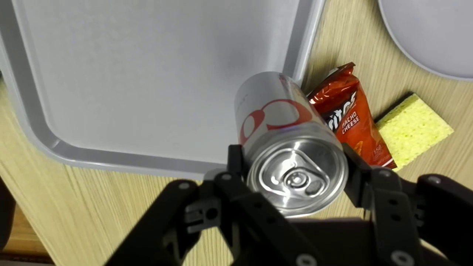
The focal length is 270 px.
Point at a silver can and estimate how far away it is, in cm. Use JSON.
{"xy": [293, 152], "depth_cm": 14.0}
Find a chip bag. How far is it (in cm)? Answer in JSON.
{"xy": [337, 98], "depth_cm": 26.1}
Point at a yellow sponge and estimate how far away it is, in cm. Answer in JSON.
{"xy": [412, 128], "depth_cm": 30.7}
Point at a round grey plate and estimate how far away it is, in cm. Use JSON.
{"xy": [429, 24], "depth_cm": 26.0}
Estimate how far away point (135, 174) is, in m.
0.372
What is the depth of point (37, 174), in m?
0.373
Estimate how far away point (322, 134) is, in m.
0.139
